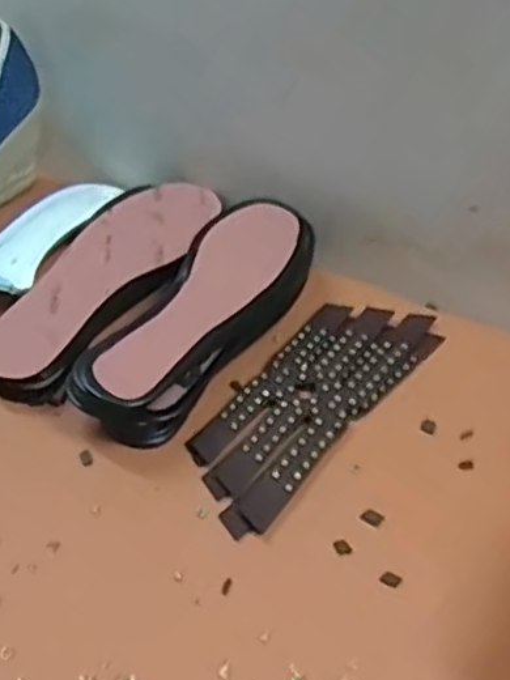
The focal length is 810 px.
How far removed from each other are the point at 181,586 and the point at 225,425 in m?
0.117

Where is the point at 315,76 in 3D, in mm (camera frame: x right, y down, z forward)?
(37, -173, 569)

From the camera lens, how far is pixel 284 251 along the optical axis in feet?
1.882

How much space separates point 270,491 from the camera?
1.571 ft

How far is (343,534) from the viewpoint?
464 mm

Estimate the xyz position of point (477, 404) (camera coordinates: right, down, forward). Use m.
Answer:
(0.141, 0.044, 0.552)

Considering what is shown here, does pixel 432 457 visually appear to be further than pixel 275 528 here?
Yes

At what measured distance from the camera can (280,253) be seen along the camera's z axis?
57.2 cm

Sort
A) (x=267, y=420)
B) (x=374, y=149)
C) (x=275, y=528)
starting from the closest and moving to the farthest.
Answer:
1. (x=275, y=528)
2. (x=267, y=420)
3. (x=374, y=149)

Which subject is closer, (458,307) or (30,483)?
(30,483)

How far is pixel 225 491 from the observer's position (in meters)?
0.480

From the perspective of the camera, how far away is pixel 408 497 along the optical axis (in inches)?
19.34

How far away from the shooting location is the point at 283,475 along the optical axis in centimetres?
48.6

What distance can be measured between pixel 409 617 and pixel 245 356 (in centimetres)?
20.6

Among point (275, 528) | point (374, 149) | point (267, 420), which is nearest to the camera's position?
point (275, 528)

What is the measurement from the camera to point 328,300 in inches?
23.80

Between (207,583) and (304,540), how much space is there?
6.2 cm

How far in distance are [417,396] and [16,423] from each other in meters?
0.262

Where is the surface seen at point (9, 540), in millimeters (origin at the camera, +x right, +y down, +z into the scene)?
(-138, 114, 438)

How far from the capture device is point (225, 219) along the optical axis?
0.594 meters

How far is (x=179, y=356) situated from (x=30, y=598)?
0.168 meters

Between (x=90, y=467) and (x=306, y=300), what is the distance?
205 millimetres
